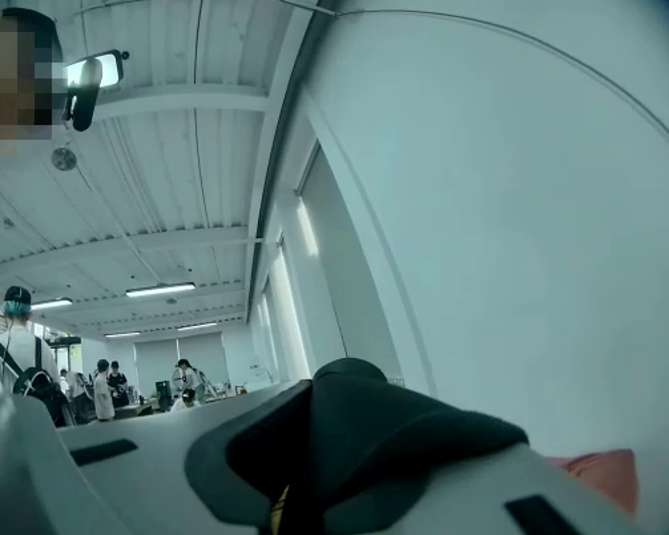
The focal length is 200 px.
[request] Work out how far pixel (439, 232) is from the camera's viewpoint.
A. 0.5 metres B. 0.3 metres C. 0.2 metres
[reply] A
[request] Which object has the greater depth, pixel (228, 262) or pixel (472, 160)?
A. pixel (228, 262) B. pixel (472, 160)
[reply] A
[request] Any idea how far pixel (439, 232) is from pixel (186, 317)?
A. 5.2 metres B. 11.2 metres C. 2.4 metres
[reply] A
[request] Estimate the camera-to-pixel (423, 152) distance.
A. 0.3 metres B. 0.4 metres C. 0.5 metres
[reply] C
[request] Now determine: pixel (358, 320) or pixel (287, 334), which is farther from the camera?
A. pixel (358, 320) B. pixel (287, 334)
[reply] B
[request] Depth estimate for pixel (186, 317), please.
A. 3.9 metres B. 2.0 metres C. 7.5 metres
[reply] A
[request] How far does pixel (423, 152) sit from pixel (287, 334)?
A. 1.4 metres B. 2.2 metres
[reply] B
